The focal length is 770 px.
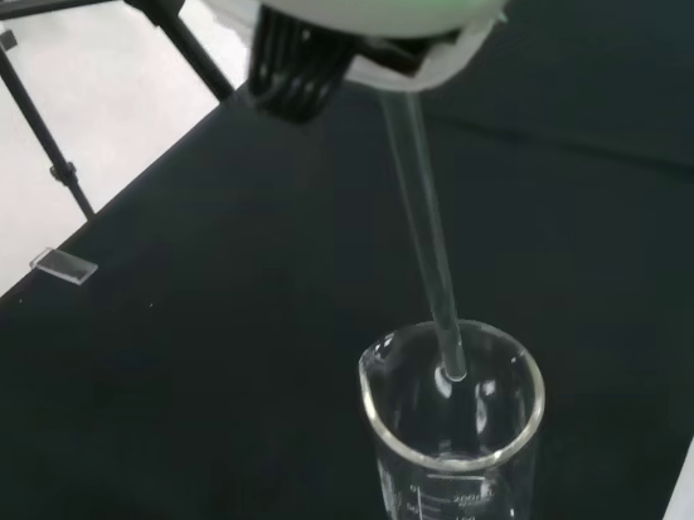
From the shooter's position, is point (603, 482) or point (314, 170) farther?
point (314, 170)

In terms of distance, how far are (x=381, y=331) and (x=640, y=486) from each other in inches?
6.18

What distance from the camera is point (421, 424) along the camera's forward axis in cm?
33.7

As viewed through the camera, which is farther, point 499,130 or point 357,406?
point 499,130

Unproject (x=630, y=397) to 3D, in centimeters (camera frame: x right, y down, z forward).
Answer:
(14.4, 7.0, 39.6)

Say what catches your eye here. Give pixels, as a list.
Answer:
- rod (425, 236)

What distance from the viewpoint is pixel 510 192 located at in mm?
520

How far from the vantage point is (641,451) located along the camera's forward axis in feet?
1.227

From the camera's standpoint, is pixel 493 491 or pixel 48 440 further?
pixel 48 440

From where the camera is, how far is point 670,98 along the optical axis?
57.5 cm

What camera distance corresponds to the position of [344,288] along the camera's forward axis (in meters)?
0.475

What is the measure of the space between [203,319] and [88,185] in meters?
1.480

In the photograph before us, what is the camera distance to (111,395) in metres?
0.437

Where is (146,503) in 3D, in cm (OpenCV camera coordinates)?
(-10.0, 12.1, 38.6)

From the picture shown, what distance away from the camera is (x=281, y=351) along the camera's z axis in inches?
17.53

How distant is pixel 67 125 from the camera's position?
203.5 centimetres

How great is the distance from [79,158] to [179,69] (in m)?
0.424

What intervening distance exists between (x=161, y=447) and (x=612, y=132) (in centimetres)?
37.3
